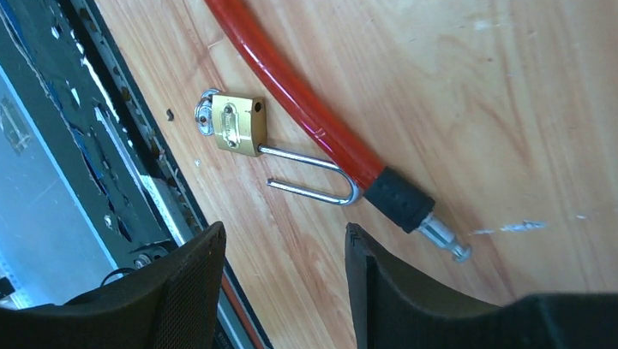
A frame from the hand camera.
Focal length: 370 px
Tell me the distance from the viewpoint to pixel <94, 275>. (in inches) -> 15 in
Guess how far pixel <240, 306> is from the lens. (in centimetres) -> 26 cm
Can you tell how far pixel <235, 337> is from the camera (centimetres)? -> 28 cm
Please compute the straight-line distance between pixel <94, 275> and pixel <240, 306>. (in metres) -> 0.21 m
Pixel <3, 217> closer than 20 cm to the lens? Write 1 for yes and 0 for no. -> 0
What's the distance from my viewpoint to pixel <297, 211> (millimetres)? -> 200 mm
